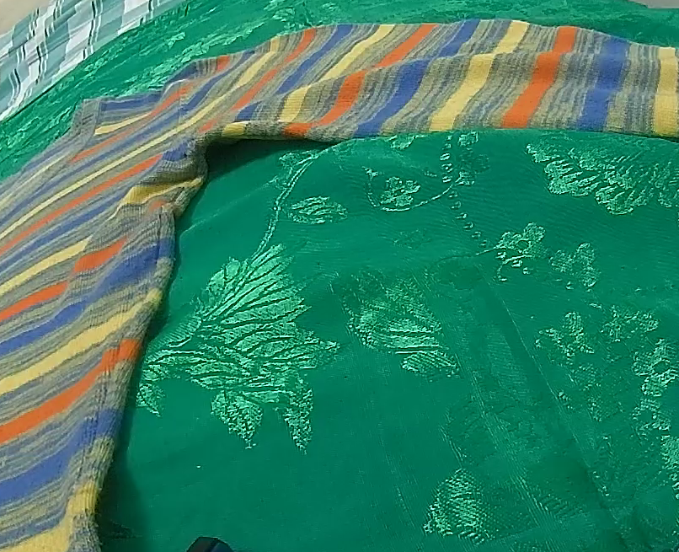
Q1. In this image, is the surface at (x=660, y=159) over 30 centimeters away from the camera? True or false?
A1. false

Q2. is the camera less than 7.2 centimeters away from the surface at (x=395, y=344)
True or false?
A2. false

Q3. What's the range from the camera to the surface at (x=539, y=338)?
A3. Depth: 12.4 centimeters.

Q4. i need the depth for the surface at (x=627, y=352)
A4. It's roughly 11.3 centimeters from the lens.

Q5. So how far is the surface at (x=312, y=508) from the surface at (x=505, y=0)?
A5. About 33.2 centimeters, straight-line.

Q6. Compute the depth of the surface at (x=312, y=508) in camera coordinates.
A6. Maybe 11.0 centimeters.

